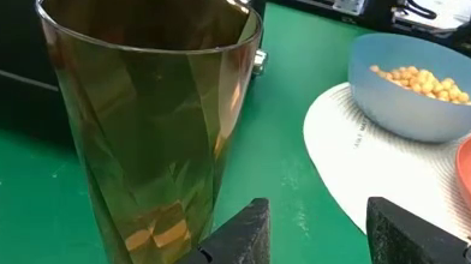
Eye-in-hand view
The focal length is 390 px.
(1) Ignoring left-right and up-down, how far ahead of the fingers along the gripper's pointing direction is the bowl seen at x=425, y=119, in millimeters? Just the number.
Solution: 268
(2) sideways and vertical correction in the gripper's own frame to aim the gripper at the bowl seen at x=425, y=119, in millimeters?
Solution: 127 right, then 47 down
